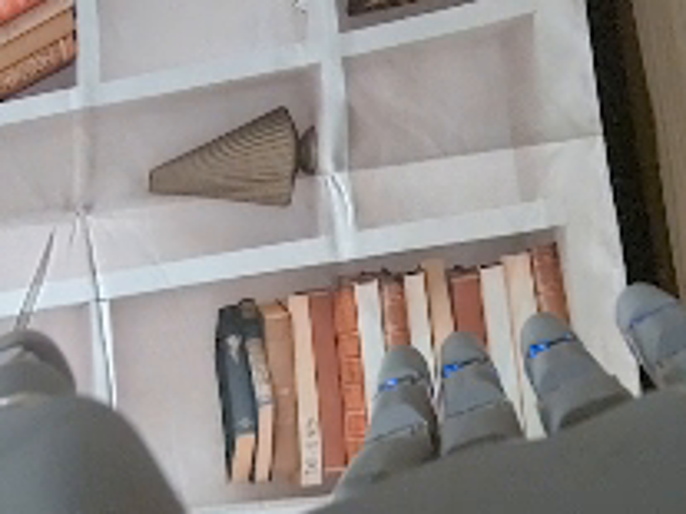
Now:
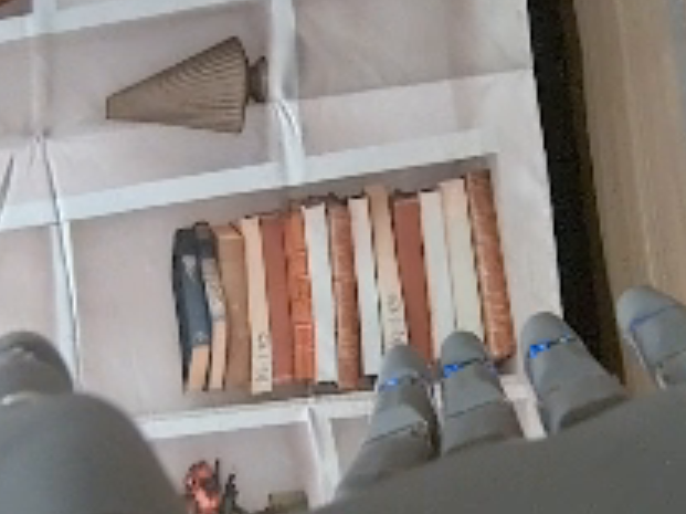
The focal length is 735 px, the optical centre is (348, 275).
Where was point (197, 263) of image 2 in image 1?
[241, 343]
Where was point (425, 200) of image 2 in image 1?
[487, 276]
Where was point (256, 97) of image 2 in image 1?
[305, 169]
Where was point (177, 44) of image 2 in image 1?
[222, 116]
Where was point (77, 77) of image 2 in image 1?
[120, 151]
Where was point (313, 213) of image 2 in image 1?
[365, 290]
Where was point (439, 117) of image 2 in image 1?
[500, 188]
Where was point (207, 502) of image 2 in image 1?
out of view
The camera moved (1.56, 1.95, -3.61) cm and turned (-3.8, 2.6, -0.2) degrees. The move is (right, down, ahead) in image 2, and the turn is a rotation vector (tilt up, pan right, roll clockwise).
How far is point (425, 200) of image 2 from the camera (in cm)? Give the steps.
Match in image 1: (487, 276)
Lens distortion: small
Corrected for the turn = (487, 276) rotated by (3.8, -2.6, 0.2) degrees = (453, 228)
Parallax in x = 453 - 425 = 28 px
Pixels from centre = 453 - 348 = 105 px
Depth = (focal length × move right - pixels from centre × move ahead) / parallax = (735 × 1.56 - 105 × (-3.61)) / 28 = (1146.6 - (-379.05)) / 28 = 1525.65 / 28 = 54.5 cm
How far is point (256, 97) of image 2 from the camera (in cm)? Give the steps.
Match in image 1: (305, 169)
Lens distortion: small, but non-square pixels can throw off triangulation
Estimated depth ≈ 57.8 cm
